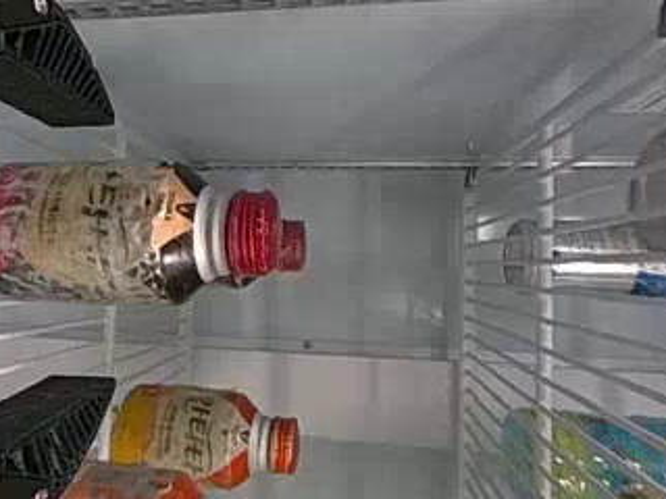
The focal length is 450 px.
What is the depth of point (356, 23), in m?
0.192
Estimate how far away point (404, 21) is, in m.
0.189
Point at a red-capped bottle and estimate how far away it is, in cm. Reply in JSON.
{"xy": [103, 233], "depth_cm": 17.4}
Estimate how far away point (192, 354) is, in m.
0.472
